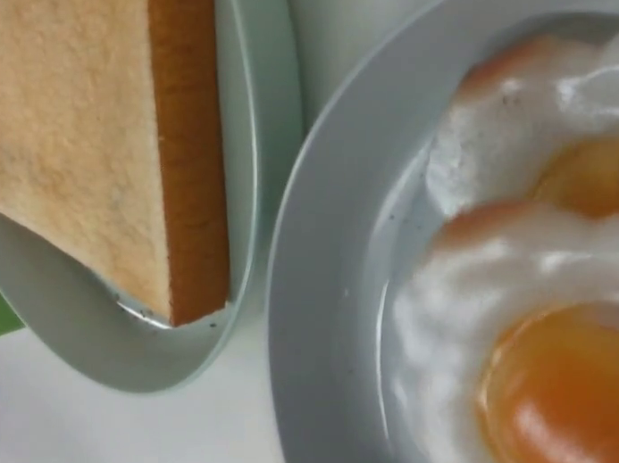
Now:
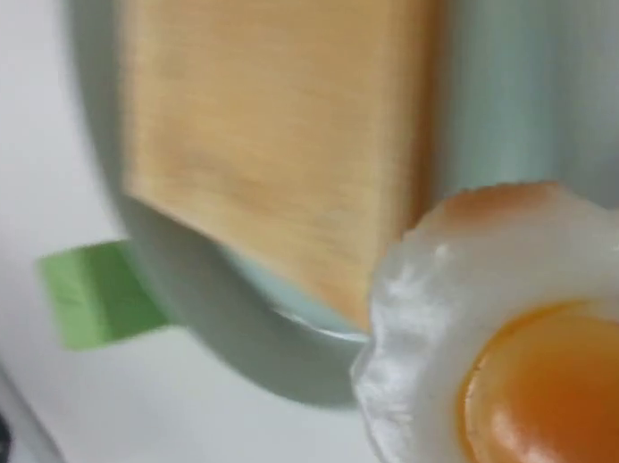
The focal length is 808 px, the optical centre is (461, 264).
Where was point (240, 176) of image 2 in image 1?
[44, 165]
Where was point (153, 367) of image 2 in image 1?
[38, 368]
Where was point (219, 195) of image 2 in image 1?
[32, 187]
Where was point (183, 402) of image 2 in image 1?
[66, 402]
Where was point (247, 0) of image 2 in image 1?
out of view
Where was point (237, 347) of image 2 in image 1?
[75, 341]
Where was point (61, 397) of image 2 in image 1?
out of view
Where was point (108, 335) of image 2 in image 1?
out of view
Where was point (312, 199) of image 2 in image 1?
[100, 182]
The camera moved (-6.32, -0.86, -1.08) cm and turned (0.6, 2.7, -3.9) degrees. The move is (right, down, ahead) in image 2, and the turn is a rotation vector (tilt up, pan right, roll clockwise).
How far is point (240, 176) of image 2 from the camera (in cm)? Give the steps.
Match in image 1: (44, 165)
Lens distortion: small
Corrected for the turn = (44, 165) rotated by (-0.6, -2.7, 3.9) degrees = (3, 141)
Parallax in x = 3 − 240 = -237 px
Pixels from centre = 3 − 461 = -458 px
Depth = (focal length × move right − pixels from centre × move ahead) ÷ parallax = (808 × (-6.32) − (-458) × (-1.08)) ÷ (-237) = (-5106.56 − 494.64) ÷ (-237) = -5601.2 ÷ (-237) = 23.6 cm
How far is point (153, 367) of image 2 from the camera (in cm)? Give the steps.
Match in image 1: (38, 368)
Lens distortion: small
Corrected for the turn = (38, 368) rotated by (-0.6, -2.7, 3.9) degrees = (-19, 348)
Parallax in x = -19 − 153 = -172 px
Pixels from centre = -19 − 461 = -480 px
Depth = (focal length × move right − pixels from centre × move ahead) ÷ parallax = (808 × (-6.32) − (-480) × (-1.08)) ÷ (-172) = (-5106.56 − 518.4) ÷ (-172) = -5624.96 ÷ (-172) = 32.7 cm
